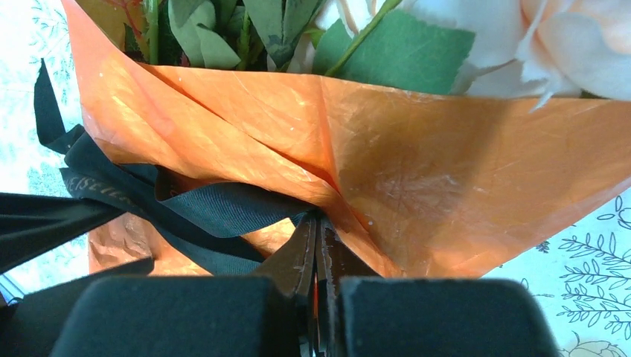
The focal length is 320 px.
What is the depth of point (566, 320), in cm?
13.9
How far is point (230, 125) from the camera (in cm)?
12.2
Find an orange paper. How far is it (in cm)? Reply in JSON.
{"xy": [448, 178], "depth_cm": 11.1}
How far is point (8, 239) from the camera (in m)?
0.138
